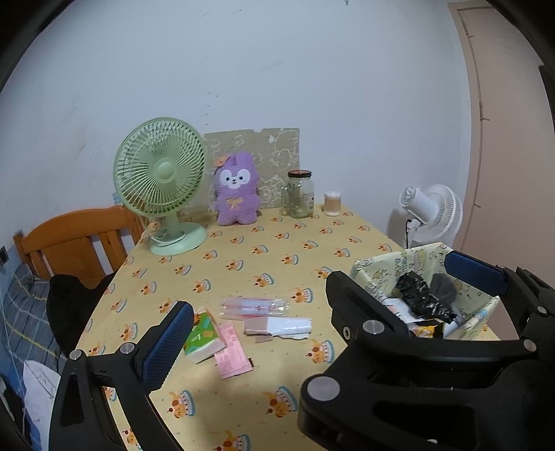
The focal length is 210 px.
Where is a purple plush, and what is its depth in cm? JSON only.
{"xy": [238, 189], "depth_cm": 60.3}
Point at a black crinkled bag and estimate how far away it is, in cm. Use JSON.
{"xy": [421, 298], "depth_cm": 24.2}
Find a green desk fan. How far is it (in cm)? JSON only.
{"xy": [161, 180], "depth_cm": 37.2}
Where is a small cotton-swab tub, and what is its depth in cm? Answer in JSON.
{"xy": [332, 204], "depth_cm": 66.6}
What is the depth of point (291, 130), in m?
0.653
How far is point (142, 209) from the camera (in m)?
0.387
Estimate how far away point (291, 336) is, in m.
0.273
